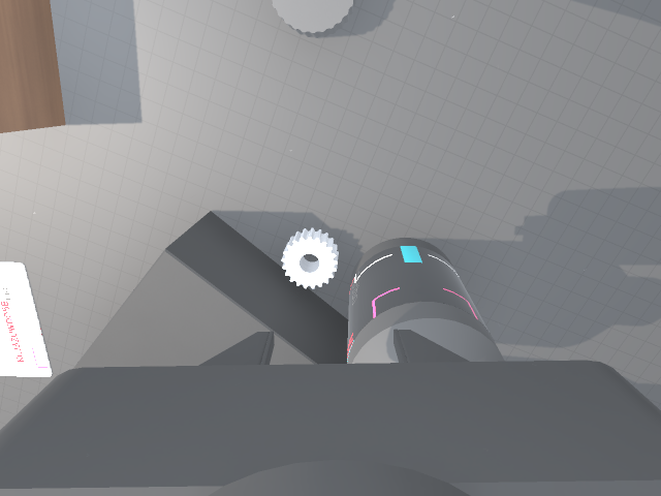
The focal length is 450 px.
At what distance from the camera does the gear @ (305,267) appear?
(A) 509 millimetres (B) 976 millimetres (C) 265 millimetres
(C) 265 millimetres
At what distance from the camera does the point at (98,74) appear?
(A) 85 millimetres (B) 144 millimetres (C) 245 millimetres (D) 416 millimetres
(C) 245 millimetres
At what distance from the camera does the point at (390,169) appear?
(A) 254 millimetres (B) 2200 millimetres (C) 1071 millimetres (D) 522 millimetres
(A) 254 millimetres
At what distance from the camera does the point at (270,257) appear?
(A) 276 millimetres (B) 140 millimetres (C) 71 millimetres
(A) 276 millimetres
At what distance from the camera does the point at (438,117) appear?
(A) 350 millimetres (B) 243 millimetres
(B) 243 millimetres
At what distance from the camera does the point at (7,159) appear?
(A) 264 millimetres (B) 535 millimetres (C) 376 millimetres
(A) 264 millimetres
